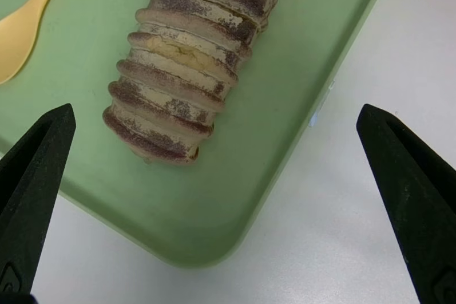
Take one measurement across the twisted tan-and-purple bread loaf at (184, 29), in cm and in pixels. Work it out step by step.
True span ≈ 6.5 cm
Edge pixels: (138, 10), (249, 57)
Apparent span = √((249 − 138)² + (57 − 10)²) = 121 px
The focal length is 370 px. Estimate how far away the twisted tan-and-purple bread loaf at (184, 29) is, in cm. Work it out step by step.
Depth = focal length × true span / apparent span = 370 × 6.5 / 121 = 19.9 cm
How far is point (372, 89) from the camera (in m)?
0.214
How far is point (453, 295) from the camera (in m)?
0.073
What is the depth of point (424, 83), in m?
0.209
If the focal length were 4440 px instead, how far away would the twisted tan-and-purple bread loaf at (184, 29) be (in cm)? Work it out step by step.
Depth = focal length × true span / apparent span = 4440 × 6.5 / 121 = 238.5 cm
